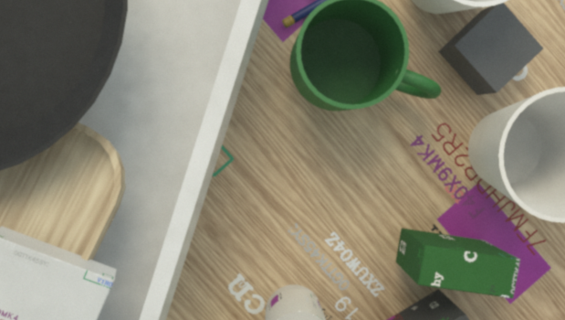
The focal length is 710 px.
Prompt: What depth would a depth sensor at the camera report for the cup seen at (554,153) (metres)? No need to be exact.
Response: 0.56 m

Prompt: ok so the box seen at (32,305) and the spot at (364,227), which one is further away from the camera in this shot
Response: the spot at (364,227)

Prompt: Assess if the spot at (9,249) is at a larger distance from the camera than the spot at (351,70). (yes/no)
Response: no

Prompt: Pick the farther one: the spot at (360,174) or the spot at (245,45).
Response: the spot at (360,174)

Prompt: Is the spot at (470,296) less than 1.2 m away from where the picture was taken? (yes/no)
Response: yes

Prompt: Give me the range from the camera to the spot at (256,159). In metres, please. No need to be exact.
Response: 0.57 m

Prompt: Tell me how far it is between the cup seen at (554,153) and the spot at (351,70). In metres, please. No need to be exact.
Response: 0.17 m

